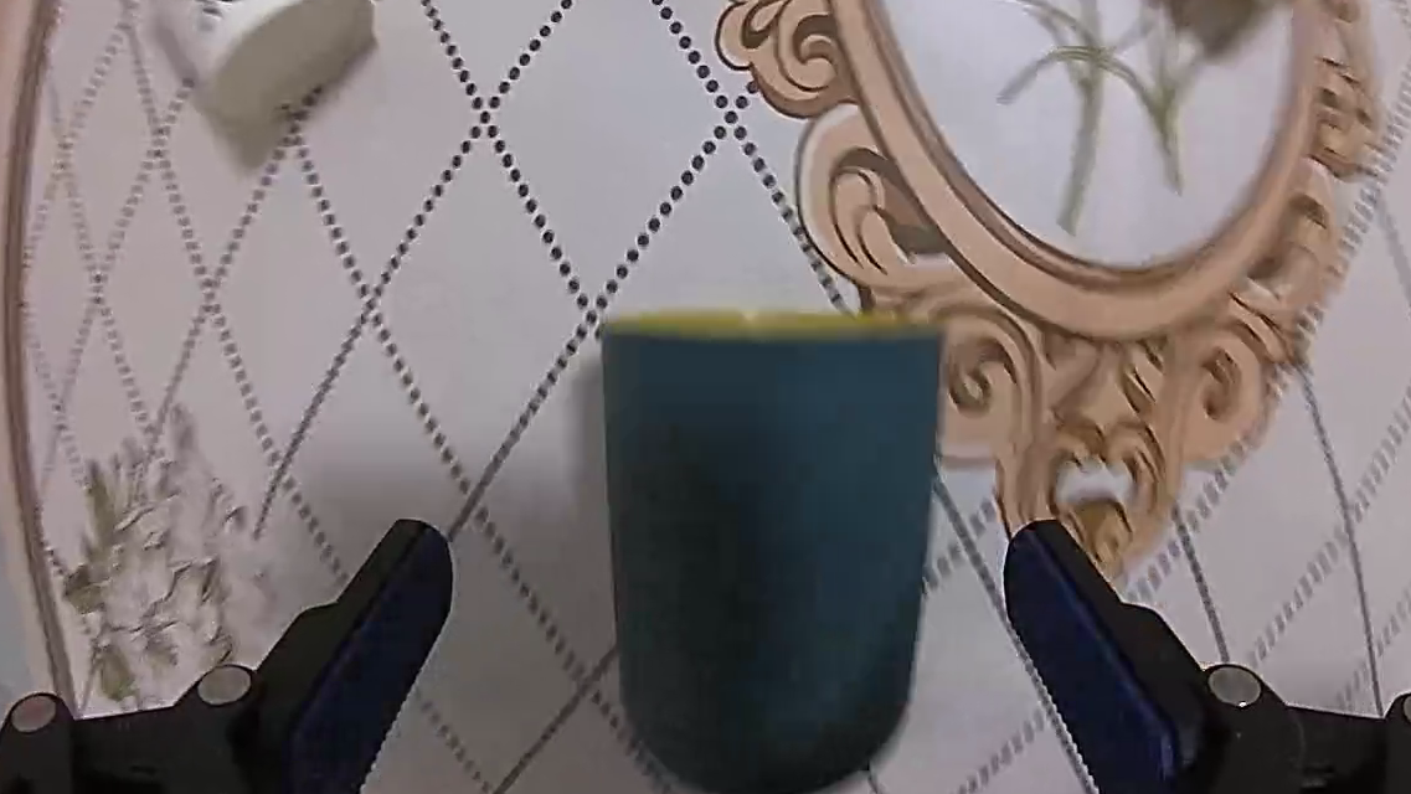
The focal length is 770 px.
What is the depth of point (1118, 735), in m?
0.07
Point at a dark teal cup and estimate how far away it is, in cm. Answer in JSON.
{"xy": [770, 447], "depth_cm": 12.6}
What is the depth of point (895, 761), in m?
0.19
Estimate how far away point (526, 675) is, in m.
0.20
